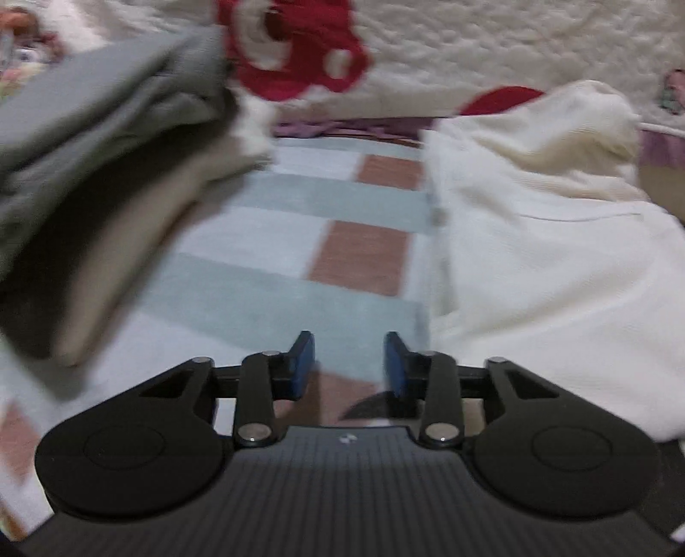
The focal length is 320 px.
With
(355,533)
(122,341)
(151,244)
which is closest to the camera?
(355,533)

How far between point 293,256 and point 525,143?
0.846ft

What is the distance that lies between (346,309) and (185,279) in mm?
113

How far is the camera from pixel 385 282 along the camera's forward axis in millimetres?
230

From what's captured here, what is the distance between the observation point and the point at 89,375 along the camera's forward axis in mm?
138

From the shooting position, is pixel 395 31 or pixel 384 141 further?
pixel 384 141

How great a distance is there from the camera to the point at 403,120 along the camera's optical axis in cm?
37.5

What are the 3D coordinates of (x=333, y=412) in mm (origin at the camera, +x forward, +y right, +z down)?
(161, -6, 81)

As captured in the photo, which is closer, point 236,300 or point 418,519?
point 418,519

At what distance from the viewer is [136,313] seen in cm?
17.3

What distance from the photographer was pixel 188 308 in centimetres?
18.6

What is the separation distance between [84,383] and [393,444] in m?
0.187

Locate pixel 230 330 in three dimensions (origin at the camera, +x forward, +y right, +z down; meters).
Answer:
(0.184, -0.070, 0.041)

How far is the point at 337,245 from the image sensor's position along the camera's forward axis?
0.248 metres

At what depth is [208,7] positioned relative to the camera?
0.279 metres

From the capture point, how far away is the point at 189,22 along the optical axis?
0.294 meters

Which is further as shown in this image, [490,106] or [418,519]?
[490,106]

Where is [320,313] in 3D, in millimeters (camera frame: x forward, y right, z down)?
(206, -16, 32)

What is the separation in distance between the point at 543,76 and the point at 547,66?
15 millimetres

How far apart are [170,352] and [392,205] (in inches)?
8.78

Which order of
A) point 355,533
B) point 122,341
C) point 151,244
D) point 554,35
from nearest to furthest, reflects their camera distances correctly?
point 355,533 → point 122,341 → point 151,244 → point 554,35

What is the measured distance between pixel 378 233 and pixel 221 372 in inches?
7.66

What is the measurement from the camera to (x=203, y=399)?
0.244 feet
